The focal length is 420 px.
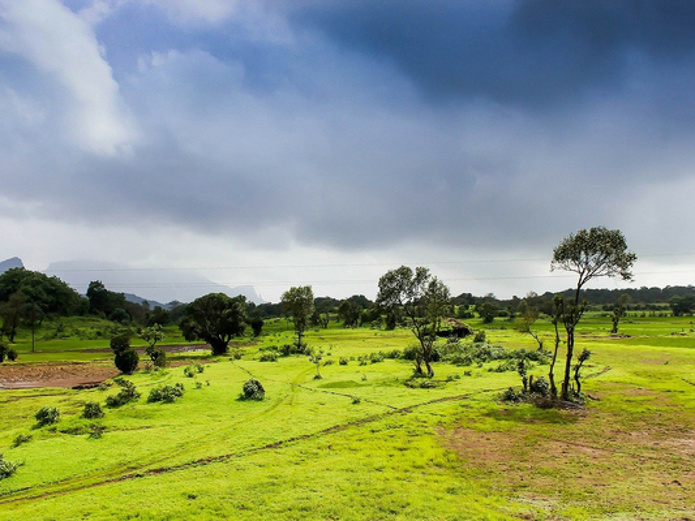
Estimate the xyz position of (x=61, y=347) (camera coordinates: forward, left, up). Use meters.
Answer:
(79.35, 53.48, -16.43)

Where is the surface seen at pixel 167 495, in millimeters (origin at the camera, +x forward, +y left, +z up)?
(13034, 5566, -7320)

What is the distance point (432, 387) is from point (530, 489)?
1768 centimetres

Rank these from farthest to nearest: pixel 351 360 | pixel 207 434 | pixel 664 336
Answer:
pixel 664 336 → pixel 351 360 → pixel 207 434

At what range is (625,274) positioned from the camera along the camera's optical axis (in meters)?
26.6

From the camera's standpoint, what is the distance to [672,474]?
1458 cm

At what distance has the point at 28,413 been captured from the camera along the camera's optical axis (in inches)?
1041

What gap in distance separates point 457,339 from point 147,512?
64.7 meters

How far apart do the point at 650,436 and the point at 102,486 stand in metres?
22.8

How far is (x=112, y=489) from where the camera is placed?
13765 mm

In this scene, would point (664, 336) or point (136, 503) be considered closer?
point (136, 503)

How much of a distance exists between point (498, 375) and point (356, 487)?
87.9ft

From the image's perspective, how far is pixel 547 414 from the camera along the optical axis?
2354 centimetres

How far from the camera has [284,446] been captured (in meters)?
18.1

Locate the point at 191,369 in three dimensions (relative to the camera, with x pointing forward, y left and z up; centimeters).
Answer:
(3983, 1479, -1040)

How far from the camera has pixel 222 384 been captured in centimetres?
3170

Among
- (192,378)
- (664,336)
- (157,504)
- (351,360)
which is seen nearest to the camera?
(157,504)

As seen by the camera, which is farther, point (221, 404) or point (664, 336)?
point (664, 336)

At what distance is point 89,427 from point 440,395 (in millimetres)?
20488

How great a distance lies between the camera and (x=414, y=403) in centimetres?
2596

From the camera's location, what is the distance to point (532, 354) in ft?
156

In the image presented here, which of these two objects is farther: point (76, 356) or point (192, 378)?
point (76, 356)

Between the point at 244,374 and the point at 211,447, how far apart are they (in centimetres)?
2056
